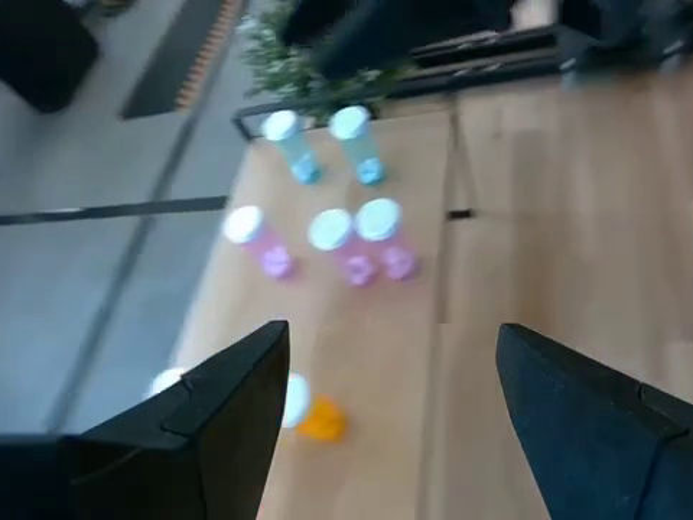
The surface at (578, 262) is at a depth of 43.5 centimeters.
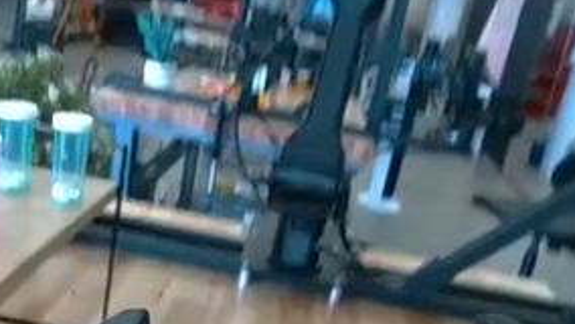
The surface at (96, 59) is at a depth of 560.3 centimeters.
